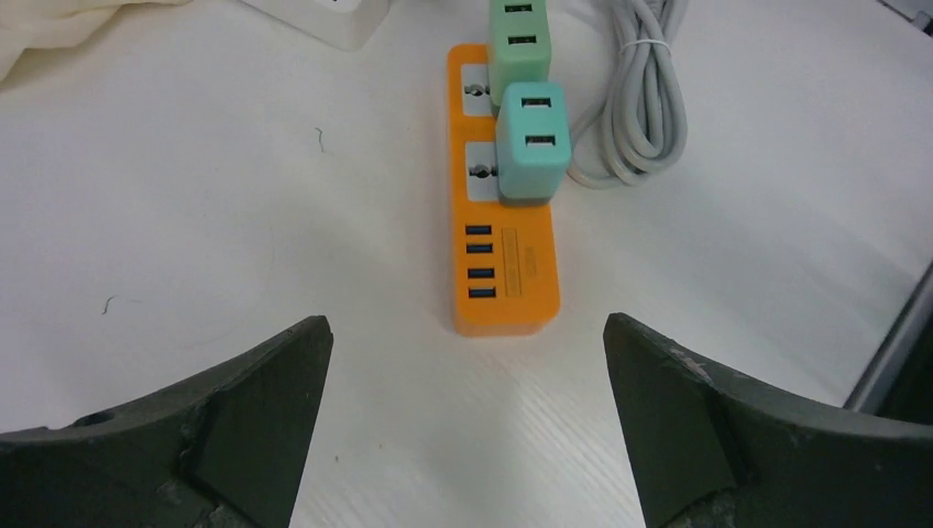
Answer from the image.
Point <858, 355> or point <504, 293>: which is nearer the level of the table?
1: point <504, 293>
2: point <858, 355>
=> 2
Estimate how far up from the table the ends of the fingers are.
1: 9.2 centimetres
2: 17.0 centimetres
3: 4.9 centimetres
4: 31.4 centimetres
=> 1
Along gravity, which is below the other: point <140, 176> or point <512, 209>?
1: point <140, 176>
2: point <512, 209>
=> 1
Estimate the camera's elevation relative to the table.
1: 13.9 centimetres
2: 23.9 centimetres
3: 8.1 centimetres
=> 2
